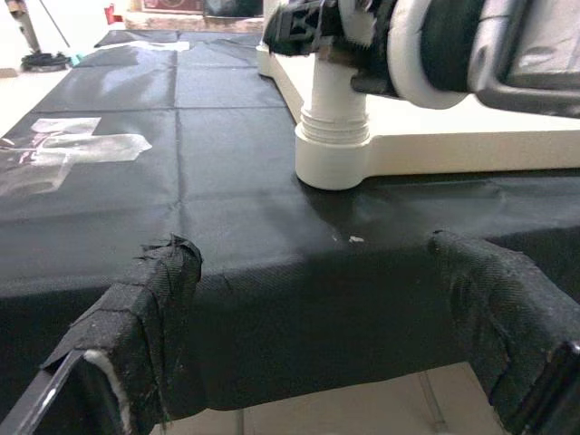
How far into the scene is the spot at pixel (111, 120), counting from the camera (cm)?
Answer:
35.4 cm
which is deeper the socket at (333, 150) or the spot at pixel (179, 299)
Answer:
the socket at (333, 150)
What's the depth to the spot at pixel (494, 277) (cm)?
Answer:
7.7 cm
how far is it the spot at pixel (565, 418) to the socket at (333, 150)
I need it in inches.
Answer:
7.9 in
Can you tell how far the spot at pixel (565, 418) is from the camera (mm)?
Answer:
61 mm
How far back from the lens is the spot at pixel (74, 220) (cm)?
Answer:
22.0 cm
